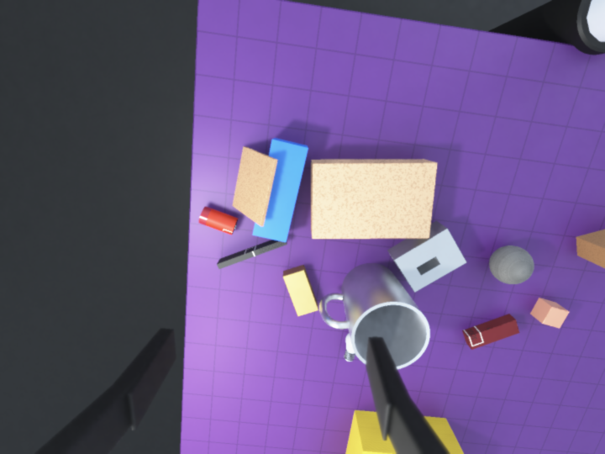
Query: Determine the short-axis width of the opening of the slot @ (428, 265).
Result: about 14 mm
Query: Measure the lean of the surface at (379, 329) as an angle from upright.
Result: about 2°
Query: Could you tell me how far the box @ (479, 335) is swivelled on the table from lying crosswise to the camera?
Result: about 23°
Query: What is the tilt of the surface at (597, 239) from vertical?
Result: about 0°
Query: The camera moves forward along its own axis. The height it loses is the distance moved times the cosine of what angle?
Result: about 17°
